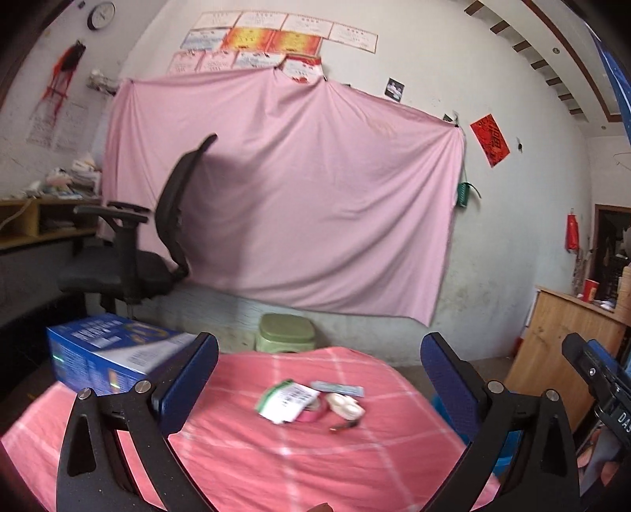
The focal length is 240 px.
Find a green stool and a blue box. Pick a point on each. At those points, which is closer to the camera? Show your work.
Green stool: at (281, 333), depth ≈ 93.2 cm
Blue box: at (132, 351), depth ≈ 19.4 cm
Comparison: 19.4 < 93.2
Answer: blue box
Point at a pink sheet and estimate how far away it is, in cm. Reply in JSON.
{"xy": [320, 198], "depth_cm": 106.4}
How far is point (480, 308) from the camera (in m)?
1.37
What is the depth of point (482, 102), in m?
1.12
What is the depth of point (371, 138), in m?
1.04
